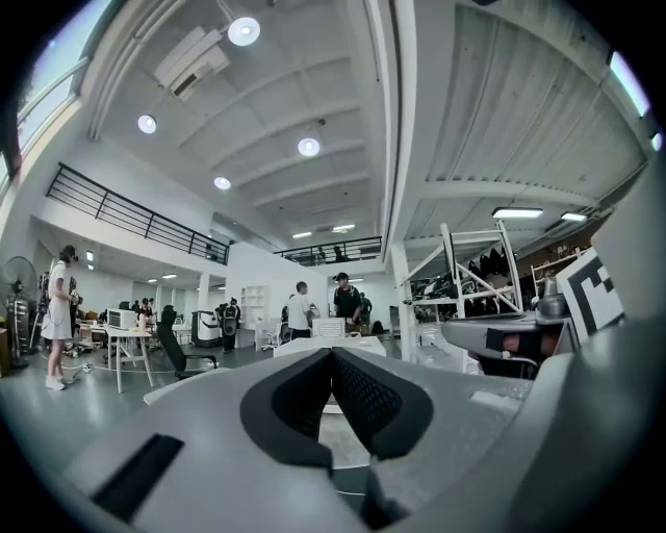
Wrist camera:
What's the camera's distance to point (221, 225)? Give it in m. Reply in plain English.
Maybe 5.54 meters.
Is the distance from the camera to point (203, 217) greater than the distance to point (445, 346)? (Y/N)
Y.
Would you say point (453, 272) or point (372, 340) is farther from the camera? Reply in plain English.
Point (453, 272) is the more distant one.
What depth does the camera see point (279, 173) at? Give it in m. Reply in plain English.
Approximately 5.06 meters.
